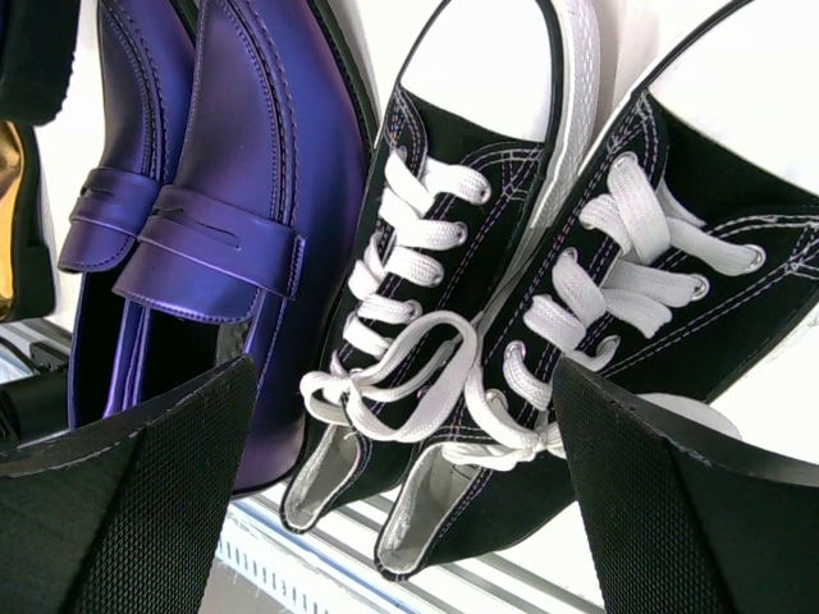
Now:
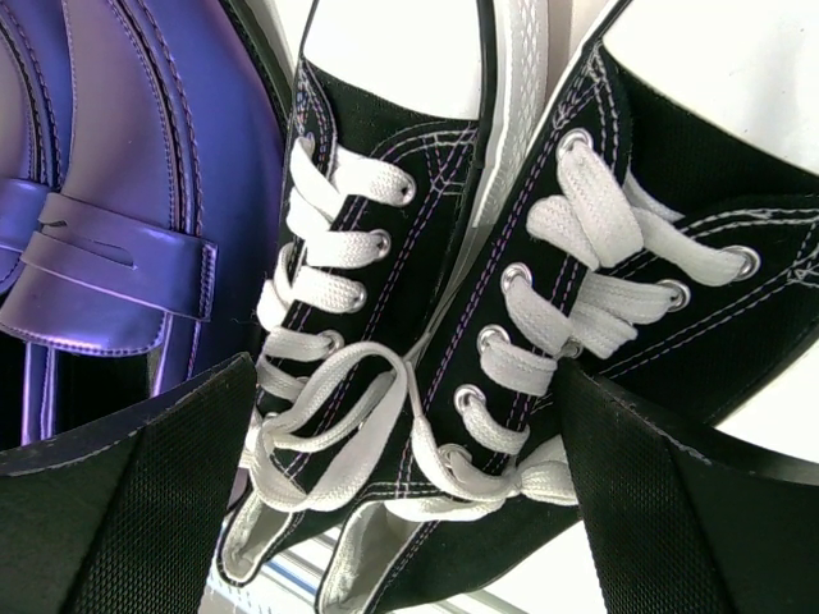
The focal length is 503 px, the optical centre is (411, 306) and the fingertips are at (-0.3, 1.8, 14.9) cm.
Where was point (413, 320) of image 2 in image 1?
[476, 300]
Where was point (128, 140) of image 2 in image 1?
[240, 145]
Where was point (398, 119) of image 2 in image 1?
[482, 138]
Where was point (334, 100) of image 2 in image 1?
[428, 121]
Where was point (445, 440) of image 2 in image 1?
[490, 386]
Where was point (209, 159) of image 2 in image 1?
[306, 165]
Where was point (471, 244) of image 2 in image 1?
[528, 241]
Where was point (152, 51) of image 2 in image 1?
[272, 76]
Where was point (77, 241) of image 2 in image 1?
[193, 224]
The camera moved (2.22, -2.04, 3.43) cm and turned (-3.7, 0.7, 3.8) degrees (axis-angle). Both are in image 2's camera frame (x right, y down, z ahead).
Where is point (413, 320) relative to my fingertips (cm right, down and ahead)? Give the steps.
Match in image 1: (476, 300)
Lens distortion: small
Corrected for the turn = (476, 300) rotated by (3.7, -0.7, -3.8) degrees = (468, 263)
Shift in y = 263 - 320 = -57 px
Pixels from centre = 263 - 306 = -43 px
Depth = (focal length · move down - pixels from centre · move ahead) / shift = (503 · (-2.04) - (-43) · 3.43) / (-57) = (-1026.12 - (-147.49)) / (-57) = -878.63 / (-57) = 15.4 cm
Right of the camera = (x - centre x) · depth / focal length = (413 - 411) · 15.4 / 503 = 0.1 cm
Down from the camera = (y - centre y) · depth / focal length = (320 - 306) · 15.4 / 503 = 0.4 cm
Offset = (right, down, depth) - fingertips = (0.1, 0.4, 15.4) - (-0.3, 1.8, 14.9) = (0.4, -1.4, 0.5) cm
Is that point where the fingertips would close? maybe
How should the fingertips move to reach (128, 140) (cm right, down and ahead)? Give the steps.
Match in image 1: (240, 145)
Lens distortion: small
Corrected for the turn = (240, 145) rotated by (3.7, -0.7, -3.8) degrees = (217, 120)
Shift in x = 217 - 128 = 89 px
Pixels from centre = 217 - 411 = -194 px
Depth = (focal length · move right - pixels from centre · move ahead) / shift = (503 · 2.22 - (-194) · 3.43) / 89 = (1116.66 - (-665.42)) / 89 = 1782.08 / 89 = 20.0 cm
Right of the camera ≈ -11.4 cm
Down from the camera ≈ -6.7 cm
Offset = (right, down, depth) - fingertips = (-11.4, -6.7, 20.0) - (-0.3, 1.8, 14.9) = (-11.1, -8.5, 5.1) cm
Is that point where the fingertips would close? no
